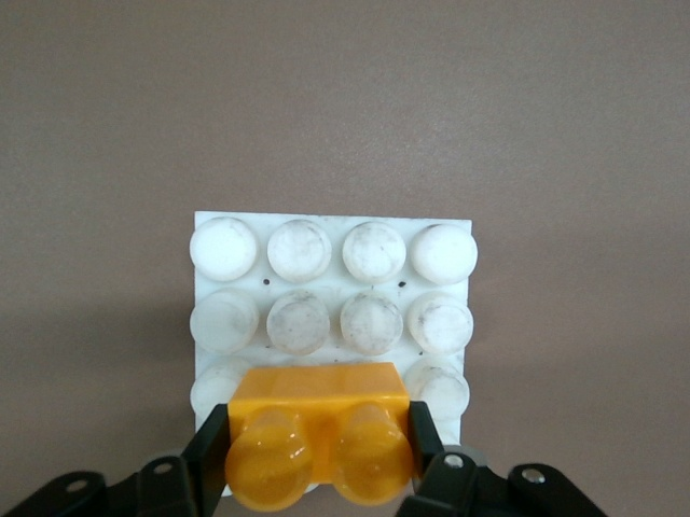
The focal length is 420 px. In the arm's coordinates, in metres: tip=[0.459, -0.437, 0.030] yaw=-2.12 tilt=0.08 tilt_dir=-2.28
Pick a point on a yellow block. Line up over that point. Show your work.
Yellow block: pixel (319, 435)
Spot straight below the gripper: (322, 421)
Error right in the picture ≈ -0.001 m
Error up in the picture ≈ 0.004 m
Picture right, in the arm's axes = (cos(yaw), sin(yaw)) = (cos(-2.12), sin(-2.12)) = (-0.522, -0.853)
Picture up, in the arm's axes = (-sin(yaw), cos(yaw)) = (0.853, -0.522)
Move = error right × picture right + error up × picture up = -0.001 × (-0.522, -0.853) + 0.004 × (0.853, -0.522) = (0.004, -0.001) m
Target = tip + move = (0.459, -0.437) + (0.004, -0.001) = (0.463, -0.438) m
Length of the move = √(0.004² + (-0.001)²) = 0.004 m
Lined up before moving (within 0.02 m)? 0.004 < 0.02, so yes
